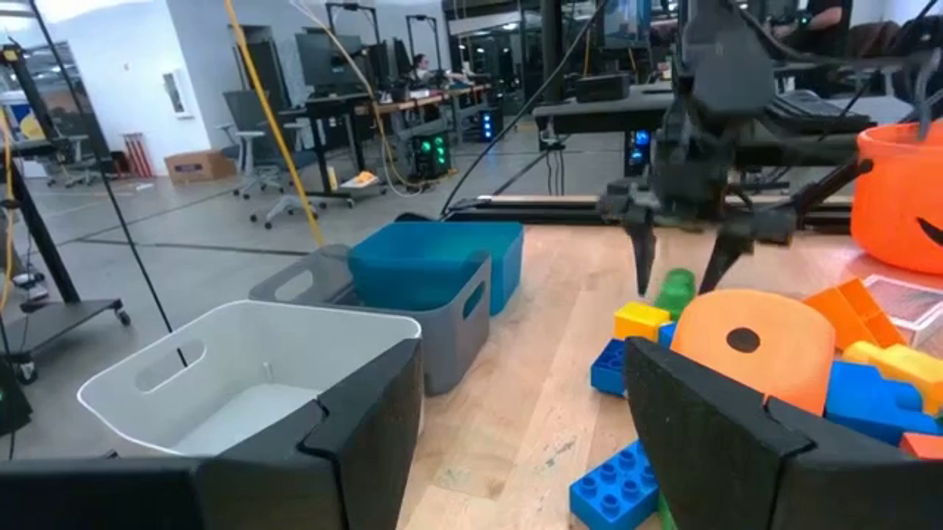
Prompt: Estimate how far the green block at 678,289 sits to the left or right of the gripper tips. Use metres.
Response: right by 0.176 metres

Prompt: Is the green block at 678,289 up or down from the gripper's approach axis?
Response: down

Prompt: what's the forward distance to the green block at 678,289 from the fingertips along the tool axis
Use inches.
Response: 12.2 inches

